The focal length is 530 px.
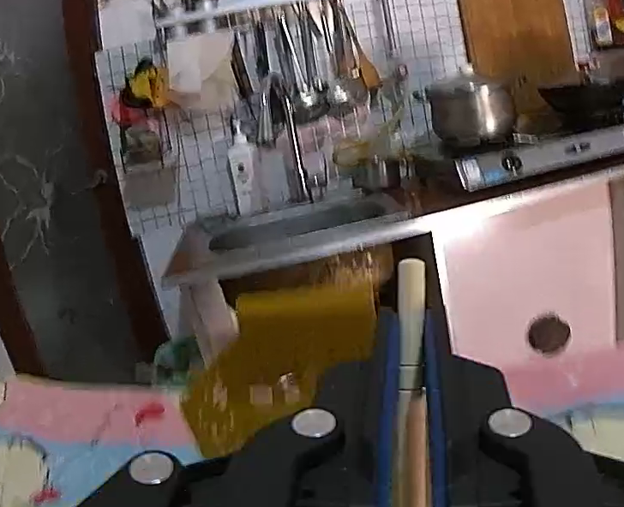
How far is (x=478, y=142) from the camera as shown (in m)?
1.354

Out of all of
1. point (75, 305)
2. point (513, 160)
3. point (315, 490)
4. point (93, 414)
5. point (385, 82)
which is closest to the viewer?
point (315, 490)

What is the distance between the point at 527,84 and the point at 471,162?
19.98 inches

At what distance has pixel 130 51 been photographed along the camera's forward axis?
153.3 centimetres

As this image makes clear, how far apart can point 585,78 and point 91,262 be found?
1.697 meters

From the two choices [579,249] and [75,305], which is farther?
[75,305]

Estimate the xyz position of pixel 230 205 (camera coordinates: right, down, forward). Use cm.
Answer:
(-26.5, -14.8, 169.0)

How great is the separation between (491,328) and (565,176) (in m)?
0.447

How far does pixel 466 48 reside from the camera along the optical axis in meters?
1.653

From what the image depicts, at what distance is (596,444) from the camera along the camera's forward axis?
0.349 metres

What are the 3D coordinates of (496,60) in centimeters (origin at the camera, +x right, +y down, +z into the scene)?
(62.9, -66.5, 165.5)

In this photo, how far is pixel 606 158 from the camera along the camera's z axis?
50.22 inches

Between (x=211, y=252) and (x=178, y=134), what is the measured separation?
534 mm

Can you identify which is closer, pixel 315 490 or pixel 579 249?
pixel 315 490

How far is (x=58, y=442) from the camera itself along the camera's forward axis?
1.735 ft

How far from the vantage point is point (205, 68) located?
56.26 inches

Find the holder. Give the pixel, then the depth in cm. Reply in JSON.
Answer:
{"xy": [278, 349], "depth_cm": 39.4}

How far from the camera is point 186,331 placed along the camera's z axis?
178.5 centimetres
